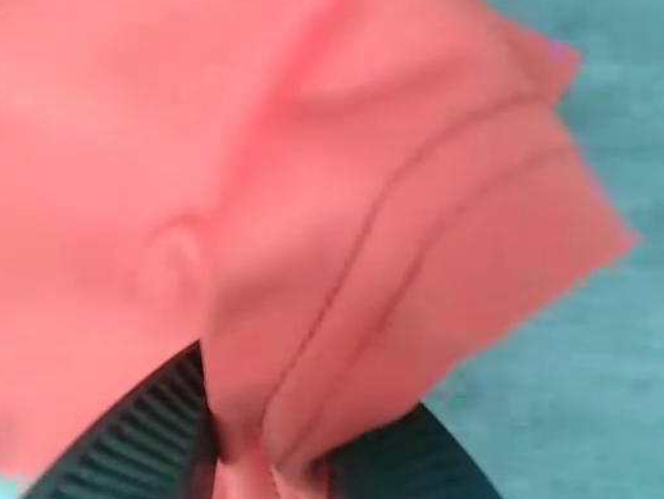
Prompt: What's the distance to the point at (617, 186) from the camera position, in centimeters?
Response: I'd say 13.1 cm.

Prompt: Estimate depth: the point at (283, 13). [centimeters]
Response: Depth: 10.9 cm.

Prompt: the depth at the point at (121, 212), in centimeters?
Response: Roughly 13.4 cm from the viewpoint.

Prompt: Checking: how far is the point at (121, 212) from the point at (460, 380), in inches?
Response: Roughly 4.0 in in a straight line.

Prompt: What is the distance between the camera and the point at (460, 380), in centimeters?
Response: It's roughly 16.5 cm from the lens.

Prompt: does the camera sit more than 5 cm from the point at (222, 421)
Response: yes

